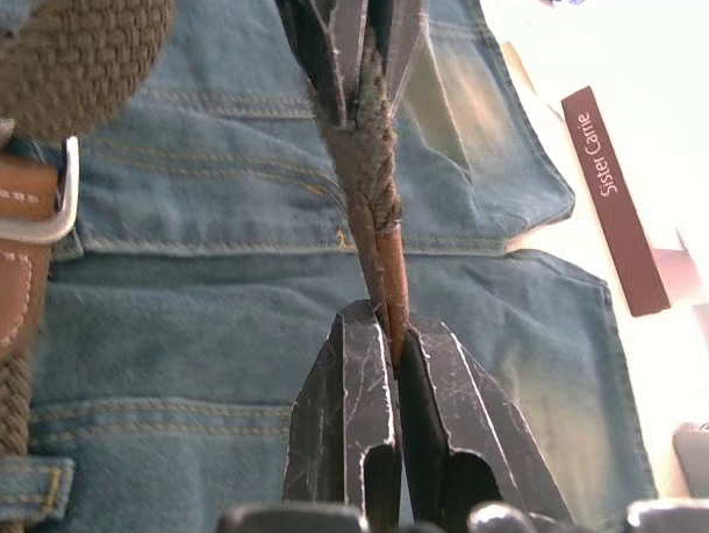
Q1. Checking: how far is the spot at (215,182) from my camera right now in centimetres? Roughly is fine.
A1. 19

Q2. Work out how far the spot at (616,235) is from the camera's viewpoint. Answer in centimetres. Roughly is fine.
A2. 47

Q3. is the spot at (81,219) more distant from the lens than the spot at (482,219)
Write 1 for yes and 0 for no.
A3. 0

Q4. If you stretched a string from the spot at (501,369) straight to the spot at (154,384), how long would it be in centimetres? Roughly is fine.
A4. 20

